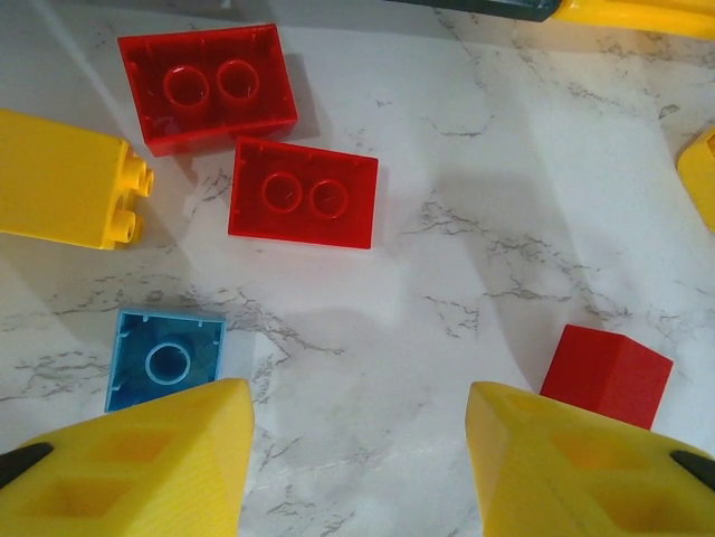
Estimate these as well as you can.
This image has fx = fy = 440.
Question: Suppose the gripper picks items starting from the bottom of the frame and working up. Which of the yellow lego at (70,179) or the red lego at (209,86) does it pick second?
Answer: The red lego.

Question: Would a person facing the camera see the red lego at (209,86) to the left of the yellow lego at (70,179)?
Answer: Yes.

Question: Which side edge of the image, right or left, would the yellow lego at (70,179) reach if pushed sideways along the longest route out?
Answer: Right.

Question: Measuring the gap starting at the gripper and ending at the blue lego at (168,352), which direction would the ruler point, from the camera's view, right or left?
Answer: Left.

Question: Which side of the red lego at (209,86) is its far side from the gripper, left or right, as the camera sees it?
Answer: Left.

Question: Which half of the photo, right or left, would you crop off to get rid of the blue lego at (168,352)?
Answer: Left.

